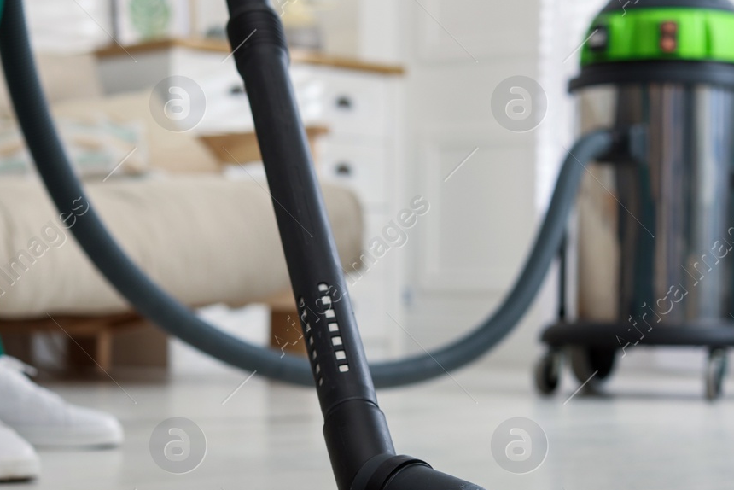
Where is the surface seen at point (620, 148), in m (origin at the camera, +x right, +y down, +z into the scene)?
(0.49, -0.19, 2.70)

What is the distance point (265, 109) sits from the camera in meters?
0.89

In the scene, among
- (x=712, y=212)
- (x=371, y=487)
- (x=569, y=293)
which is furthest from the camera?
(x=569, y=293)

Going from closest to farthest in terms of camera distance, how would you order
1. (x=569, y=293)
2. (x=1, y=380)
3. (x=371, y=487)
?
(x=371, y=487)
(x=1, y=380)
(x=569, y=293)

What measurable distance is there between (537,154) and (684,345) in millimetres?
1677

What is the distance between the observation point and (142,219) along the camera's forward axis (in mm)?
2690

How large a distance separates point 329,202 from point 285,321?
43 cm

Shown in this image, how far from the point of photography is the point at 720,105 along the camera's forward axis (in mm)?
2703

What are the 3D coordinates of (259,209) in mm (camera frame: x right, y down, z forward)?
(-222, -73, 2847)

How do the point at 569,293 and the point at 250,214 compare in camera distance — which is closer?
the point at 250,214

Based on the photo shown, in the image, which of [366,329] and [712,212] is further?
[366,329]

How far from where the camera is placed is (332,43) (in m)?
4.71

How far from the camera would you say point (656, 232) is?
2.69m

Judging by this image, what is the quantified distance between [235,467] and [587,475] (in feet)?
1.18

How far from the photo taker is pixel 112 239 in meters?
1.79

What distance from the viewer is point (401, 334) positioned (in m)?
4.40

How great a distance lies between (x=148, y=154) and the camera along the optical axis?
3417 millimetres

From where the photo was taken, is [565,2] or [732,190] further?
[565,2]

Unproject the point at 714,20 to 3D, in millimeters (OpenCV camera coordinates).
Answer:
(671, -433, 2673)

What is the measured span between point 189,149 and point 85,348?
1.84ft

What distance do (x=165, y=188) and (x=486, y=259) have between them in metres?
1.80

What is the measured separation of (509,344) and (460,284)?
266 mm

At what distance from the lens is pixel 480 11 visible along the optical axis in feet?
14.6
